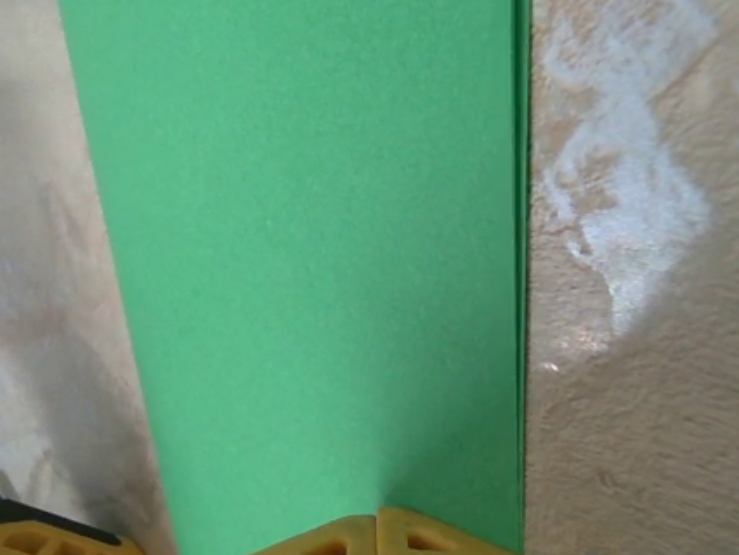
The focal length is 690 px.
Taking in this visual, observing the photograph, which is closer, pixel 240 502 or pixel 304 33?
pixel 304 33

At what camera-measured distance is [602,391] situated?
0.06 meters

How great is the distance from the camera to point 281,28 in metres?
0.08

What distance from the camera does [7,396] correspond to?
296 mm

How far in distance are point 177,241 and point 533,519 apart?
7.5 cm

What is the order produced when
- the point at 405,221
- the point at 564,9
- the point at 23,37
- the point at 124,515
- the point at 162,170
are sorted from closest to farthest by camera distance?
the point at 564,9 < the point at 405,221 < the point at 162,170 < the point at 23,37 < the point at 124,515

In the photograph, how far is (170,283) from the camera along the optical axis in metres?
0.12

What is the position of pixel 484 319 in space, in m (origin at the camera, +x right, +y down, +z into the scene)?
(0.012, 0.004, 0.068)

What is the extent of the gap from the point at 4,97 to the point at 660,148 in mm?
168

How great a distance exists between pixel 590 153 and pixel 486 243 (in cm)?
1.4

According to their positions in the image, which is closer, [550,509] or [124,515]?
[550,509]

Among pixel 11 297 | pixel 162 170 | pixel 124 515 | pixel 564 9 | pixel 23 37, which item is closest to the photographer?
pixel 564 9

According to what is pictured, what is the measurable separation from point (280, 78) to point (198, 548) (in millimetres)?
117

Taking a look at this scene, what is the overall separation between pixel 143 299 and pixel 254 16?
72 millimetres

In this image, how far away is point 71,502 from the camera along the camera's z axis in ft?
0.84

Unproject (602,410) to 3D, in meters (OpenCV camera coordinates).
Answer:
(0.021, 0.012, 0.060)

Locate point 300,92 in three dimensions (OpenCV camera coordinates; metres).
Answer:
(-0.008, -0.021, 0.080)

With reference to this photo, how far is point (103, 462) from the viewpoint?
0.20 metres

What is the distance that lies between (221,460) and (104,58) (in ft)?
0.25

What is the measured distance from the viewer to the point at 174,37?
0.10m

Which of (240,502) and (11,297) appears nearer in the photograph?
(240,502)

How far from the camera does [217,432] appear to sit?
12.8cm

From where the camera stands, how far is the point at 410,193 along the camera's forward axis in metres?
0.07
